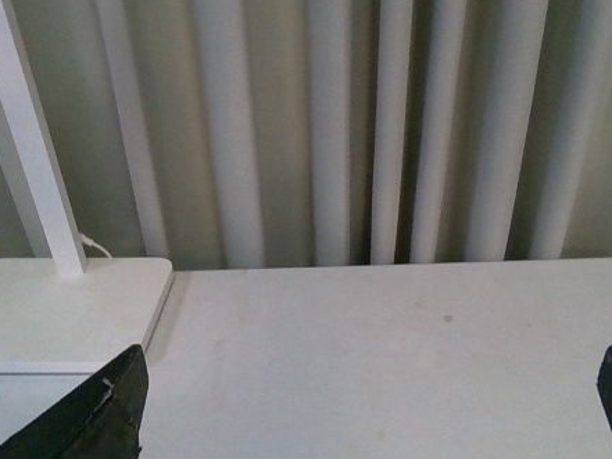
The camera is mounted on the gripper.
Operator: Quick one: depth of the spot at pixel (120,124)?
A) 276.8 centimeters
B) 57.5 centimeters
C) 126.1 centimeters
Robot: B
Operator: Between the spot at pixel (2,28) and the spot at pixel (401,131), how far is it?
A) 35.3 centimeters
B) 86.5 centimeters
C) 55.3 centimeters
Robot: A
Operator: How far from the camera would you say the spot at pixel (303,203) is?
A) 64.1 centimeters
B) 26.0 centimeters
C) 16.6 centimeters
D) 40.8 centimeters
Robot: A
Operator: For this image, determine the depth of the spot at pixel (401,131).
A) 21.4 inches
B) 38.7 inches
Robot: A
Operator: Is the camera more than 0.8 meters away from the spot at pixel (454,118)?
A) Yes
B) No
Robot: B
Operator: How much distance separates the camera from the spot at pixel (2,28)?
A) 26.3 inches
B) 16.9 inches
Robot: B
